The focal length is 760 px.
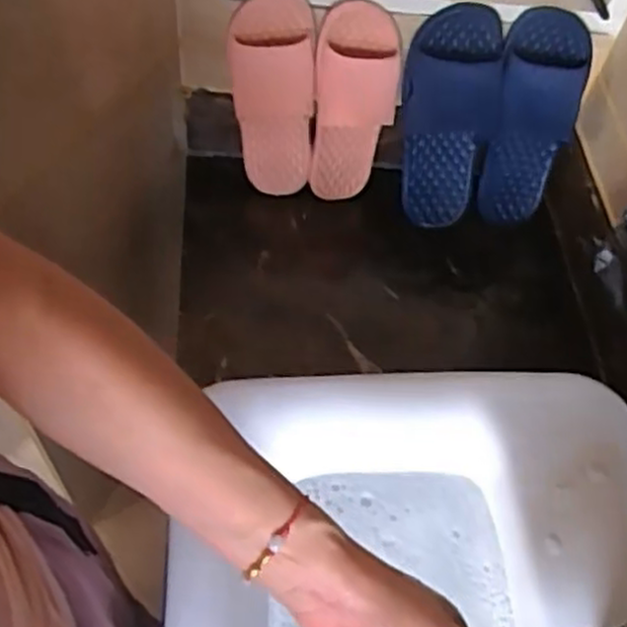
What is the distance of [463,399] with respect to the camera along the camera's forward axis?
75.4 cm

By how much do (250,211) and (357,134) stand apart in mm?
176

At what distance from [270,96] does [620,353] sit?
0.512 m

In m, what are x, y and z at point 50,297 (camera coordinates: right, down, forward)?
(-0.137, -0.010, 0.399)

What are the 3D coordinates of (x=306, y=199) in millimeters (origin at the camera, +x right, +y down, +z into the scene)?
(-9, -154, 995)

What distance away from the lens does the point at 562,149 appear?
91.2 centimetres

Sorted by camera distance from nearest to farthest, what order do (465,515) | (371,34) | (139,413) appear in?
(139,413) < (465,515) < (371,34)

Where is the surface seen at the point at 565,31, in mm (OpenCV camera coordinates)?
(289, -326, 844)

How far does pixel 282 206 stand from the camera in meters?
0.997

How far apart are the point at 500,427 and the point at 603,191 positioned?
32.9 cm

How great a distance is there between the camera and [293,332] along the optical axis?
0.890 metres

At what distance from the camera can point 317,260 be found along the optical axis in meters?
0.972

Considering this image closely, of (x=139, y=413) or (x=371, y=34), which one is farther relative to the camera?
(x=371, y=34)

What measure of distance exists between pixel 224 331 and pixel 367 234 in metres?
0.239

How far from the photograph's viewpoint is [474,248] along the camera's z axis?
0.982m

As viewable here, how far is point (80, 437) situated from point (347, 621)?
0.576 feet

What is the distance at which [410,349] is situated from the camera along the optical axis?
88.4 cm

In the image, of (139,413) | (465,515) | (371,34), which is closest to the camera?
(139,413)

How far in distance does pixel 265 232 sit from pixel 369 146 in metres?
0.173

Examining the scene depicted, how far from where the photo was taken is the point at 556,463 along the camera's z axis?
2.361 ft

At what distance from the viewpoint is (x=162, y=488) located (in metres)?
0.430

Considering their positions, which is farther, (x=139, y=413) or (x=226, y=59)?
(x=226, y=59)
